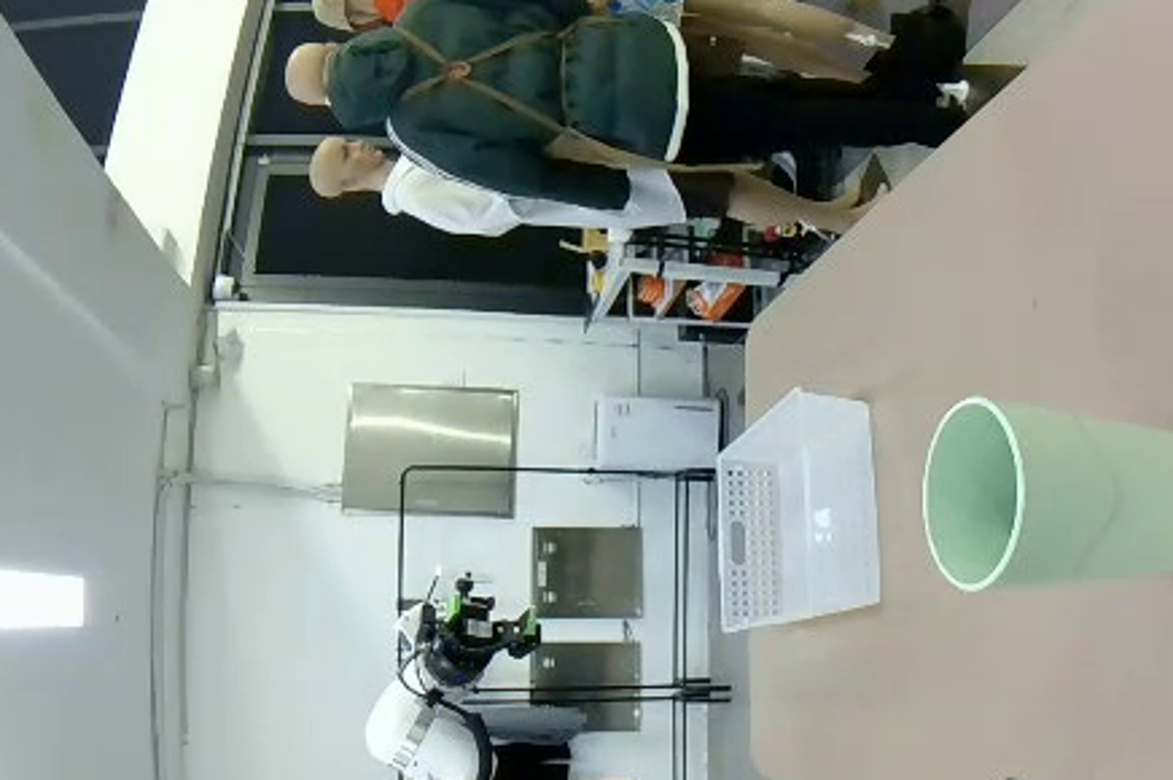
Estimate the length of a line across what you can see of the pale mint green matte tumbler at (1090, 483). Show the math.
Physical span ≈ 7.1 cm
Edges: (1090, 420), (1090, 576)
Apparent span = 576 − 420 = 156 px
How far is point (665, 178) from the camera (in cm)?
232.0
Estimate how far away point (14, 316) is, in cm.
217.6
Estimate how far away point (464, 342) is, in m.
4.23
